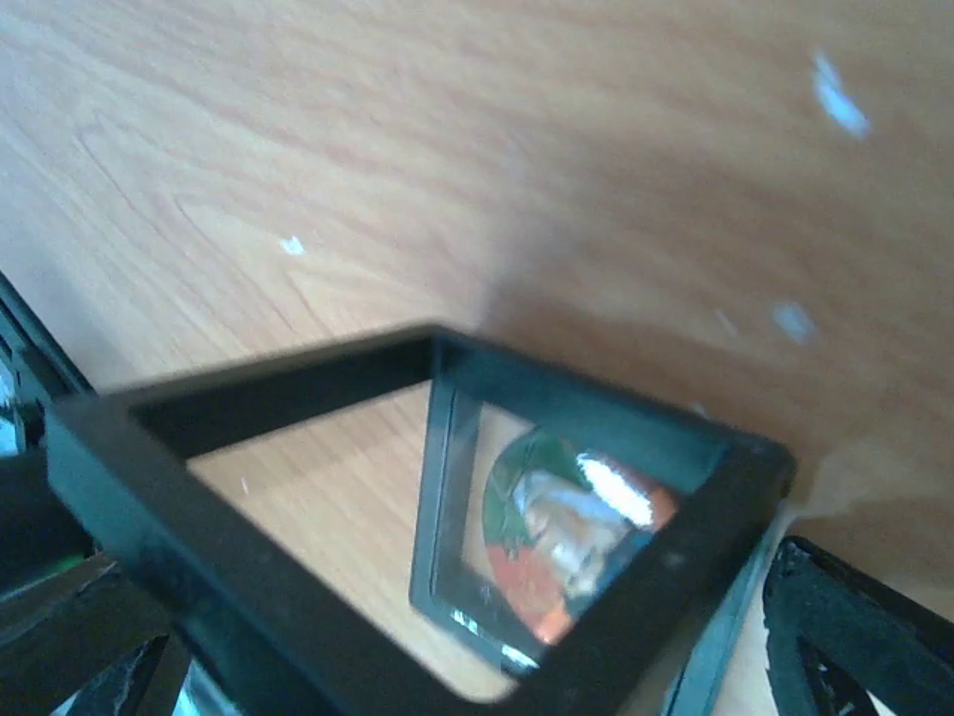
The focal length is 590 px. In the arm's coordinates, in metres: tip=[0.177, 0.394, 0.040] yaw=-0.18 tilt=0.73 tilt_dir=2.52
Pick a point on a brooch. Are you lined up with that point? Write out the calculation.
Brooch: at (574, 527)
Going straight down, the gripper lands at: (571, 498)
Gap right in the image ≈ 0.001 m
Gap up in the image ≈ -0.006 m
Image right, in the arm's axes = (cos(yaw), sin(yaw)) = (cos(-0.18), sin(-0.18)) = (0.984, -0.179)
Image up, in the arm's axes = (-sin(yaw), cos(yaw)) = (0.179, 0.984)
Move = gap right × image right + gap up × image up = 0.001 × (0.984, -0.179) + (-0.006) × (0.179, 0.984) = (0.000, -0.006) m
Goal = tip + move = (0.177, 0.394) + (0.000, -0.006) = (0.177, 0.388) m
Length of the move = √(0.000² + (-0.006)²) = 0.006 m
Lined up (within 0.02 m)? 0.006 < 0.02, so yes
